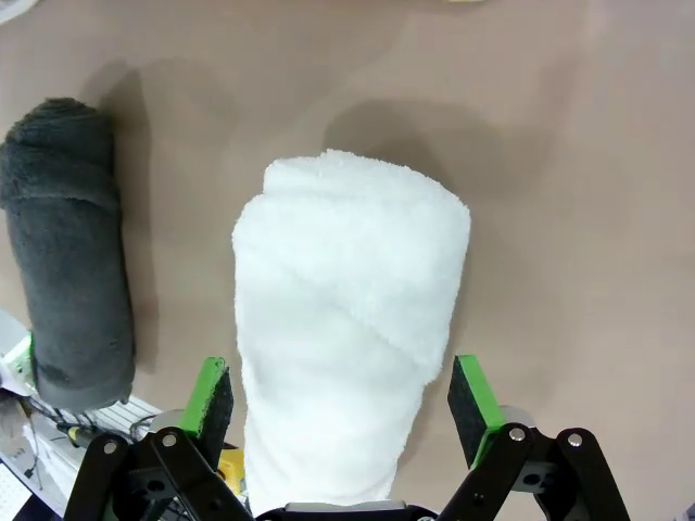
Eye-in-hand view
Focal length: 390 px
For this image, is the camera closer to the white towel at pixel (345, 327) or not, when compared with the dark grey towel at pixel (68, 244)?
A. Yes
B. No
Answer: A. Yes
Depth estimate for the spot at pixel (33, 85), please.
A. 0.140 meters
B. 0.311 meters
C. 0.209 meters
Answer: C. 0.209 meters
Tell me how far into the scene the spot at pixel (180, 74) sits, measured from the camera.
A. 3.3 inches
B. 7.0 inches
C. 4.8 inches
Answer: B. 7.0 inches
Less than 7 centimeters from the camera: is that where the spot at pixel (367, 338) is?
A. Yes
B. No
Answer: B. No
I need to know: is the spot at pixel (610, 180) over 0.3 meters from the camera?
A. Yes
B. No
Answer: B. No
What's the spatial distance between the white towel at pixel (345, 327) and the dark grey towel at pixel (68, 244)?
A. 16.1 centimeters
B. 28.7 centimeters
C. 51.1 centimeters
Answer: A. 16.1 centimeters
